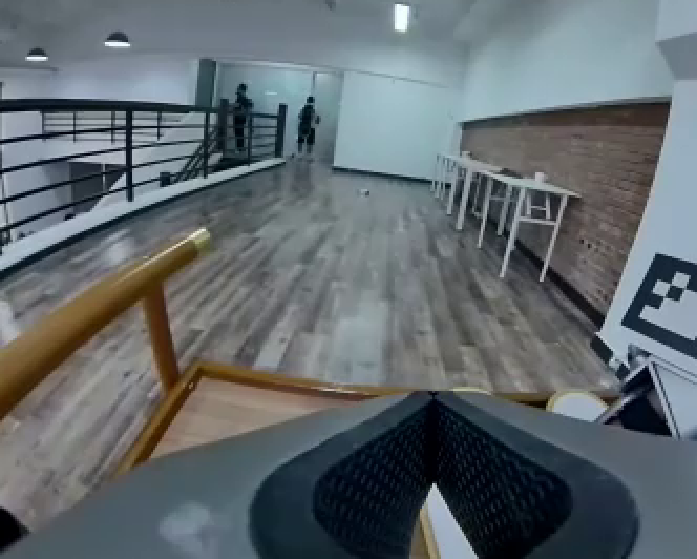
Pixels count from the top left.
Q: I want the one farther from the camera, the spot at pixel (540,85) or the spot at pixel (288,141).
A: the spot at pixel (288,141)
Q: Which is the more distant of the spot at pixel (504,326) and the spot at pixel (309,173)?
A: the spot at pixel (309,173)
Q: Say whether the spot at pixel (519,64) sits closer to the lens than the spot at pixel (616,7) does. True or false?
A: false
Q: Say whether the spot at pixel (632,47) is located less than 2 ft from the camera that shot this. True or false?
A: false
Q: Give me the direct distance from the spot at pixel (288,141) to the spot at pixel (616,7). Roughly is fine.
A: around 16 ft
Q: Using depth, how far is the spot at pixel (540,85) from the spot at pixel (309,173)? Roughly is fine.
A: around 12 ft
